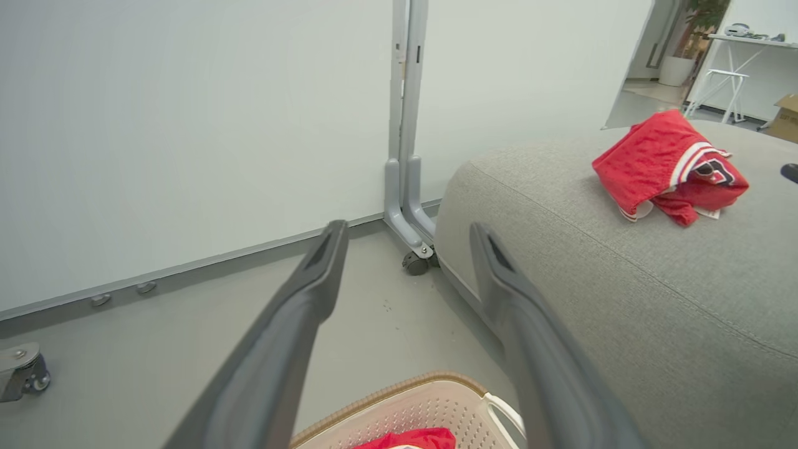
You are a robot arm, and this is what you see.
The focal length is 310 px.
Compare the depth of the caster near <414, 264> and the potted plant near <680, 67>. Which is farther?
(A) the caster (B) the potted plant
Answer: B
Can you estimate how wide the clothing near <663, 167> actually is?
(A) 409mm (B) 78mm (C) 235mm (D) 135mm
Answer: D
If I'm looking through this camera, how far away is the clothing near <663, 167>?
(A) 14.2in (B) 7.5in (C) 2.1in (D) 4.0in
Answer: A
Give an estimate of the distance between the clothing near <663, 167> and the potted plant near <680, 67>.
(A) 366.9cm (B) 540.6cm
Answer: B
